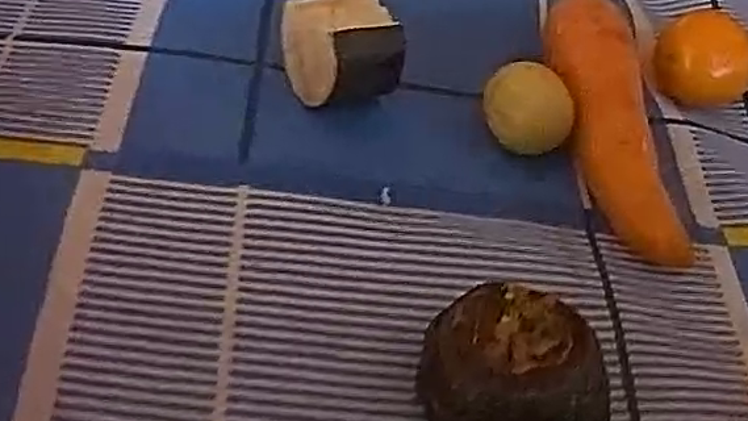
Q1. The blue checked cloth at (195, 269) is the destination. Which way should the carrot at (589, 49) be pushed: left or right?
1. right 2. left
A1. 2. left

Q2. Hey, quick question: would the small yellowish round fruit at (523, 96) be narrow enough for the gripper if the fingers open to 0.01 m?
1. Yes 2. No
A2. 2. No

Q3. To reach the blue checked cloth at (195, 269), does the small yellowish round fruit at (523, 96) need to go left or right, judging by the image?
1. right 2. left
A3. 2. left

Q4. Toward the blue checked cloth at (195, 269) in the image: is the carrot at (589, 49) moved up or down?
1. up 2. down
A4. 2. down

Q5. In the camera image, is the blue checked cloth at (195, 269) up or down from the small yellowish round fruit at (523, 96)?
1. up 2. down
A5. 2. down

